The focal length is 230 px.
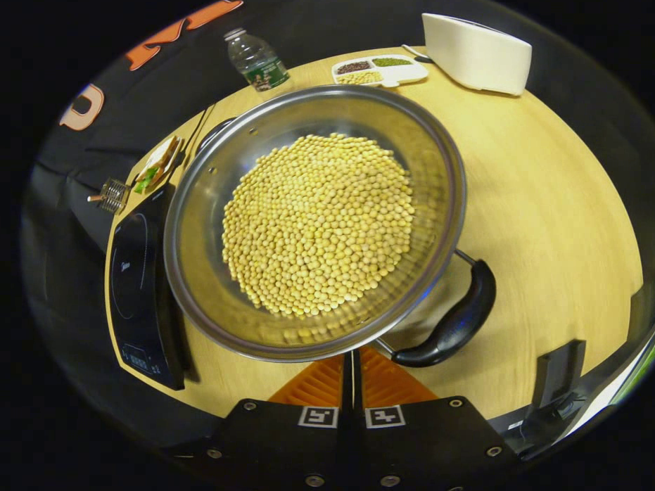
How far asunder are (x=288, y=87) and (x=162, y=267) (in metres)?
0.380

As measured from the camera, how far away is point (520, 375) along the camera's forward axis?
118 millimetres

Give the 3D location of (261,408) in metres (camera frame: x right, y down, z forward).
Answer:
(-0.027, 0.069, 0.062)

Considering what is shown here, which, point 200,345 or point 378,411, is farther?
point 200,345

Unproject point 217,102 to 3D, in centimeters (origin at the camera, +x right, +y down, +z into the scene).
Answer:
(-35.3, -49.5, 50.1)

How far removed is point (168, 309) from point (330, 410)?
11.62 inches

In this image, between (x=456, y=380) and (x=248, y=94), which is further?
(x=248, y=94)

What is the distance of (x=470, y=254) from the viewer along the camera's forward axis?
175 millimetres

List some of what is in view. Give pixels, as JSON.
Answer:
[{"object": "white box", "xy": [476, 53]}, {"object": "black cooktop", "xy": [137, 293]}, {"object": "water bottle", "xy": [257, 60]}, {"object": "wooden table", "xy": [552, 202]}, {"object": "pot", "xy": [320, 223]}]

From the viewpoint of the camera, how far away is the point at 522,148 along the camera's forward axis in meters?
0.176

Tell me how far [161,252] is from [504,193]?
441 millimetres

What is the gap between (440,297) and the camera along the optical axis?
0.172 metres

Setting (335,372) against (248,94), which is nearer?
(335,372)

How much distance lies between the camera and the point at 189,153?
1.376ft

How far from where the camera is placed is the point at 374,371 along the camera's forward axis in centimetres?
10.0

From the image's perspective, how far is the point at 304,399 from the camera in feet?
0.261

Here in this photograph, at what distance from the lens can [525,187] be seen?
167mm

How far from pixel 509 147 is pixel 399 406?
1.010ft
